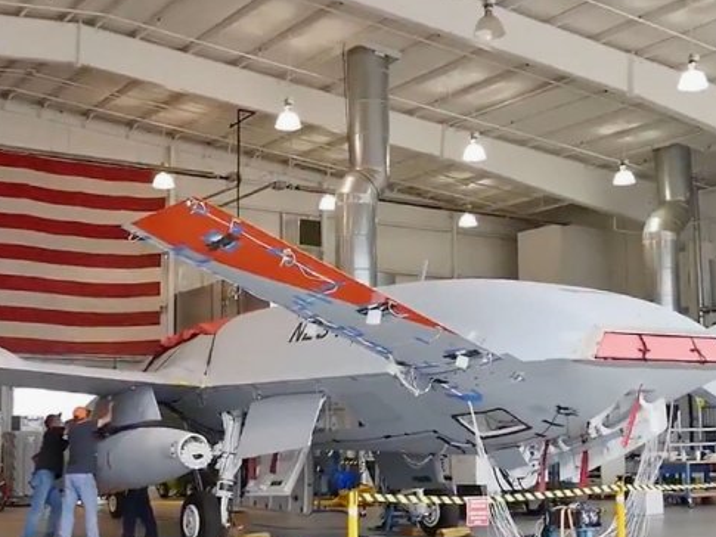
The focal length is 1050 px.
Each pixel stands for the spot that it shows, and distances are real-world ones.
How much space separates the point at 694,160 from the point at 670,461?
6.60 meters

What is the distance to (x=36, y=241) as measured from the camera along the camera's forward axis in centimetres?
1856

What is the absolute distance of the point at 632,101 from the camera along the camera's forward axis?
17510 millimetres

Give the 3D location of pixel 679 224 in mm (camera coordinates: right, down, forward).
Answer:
(5722, -770, 18896)

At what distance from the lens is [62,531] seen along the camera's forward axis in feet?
32.8

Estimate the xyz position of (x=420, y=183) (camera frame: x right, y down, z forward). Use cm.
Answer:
(136, -186, 2318)

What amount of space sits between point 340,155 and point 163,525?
1020cm

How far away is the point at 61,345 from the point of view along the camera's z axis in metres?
18.5

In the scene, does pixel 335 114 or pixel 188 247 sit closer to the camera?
pixel 188 247

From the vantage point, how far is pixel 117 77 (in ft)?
59.8

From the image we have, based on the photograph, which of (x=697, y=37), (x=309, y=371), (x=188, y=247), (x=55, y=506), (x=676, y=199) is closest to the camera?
(x=188, y=247)

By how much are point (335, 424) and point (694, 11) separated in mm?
7944

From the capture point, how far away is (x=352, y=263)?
46.9ft

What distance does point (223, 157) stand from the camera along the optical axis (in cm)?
2202

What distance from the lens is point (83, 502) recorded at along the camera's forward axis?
9967mm

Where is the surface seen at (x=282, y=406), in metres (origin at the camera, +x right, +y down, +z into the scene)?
(-0.72, 1.31, 9.93)

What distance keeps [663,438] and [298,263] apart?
4850 millimetres

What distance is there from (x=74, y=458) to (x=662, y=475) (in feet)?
38.2

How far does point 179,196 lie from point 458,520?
35.7 feet

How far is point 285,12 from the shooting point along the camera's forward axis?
1484cm

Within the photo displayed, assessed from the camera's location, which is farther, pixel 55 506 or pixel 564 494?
pixel 55 506

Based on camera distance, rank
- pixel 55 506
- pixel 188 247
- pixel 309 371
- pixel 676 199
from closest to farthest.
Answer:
pixel 188 247 < pixel 309 371 < pixel 55 506 < pixel 676 199

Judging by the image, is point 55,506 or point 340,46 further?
point 340,46
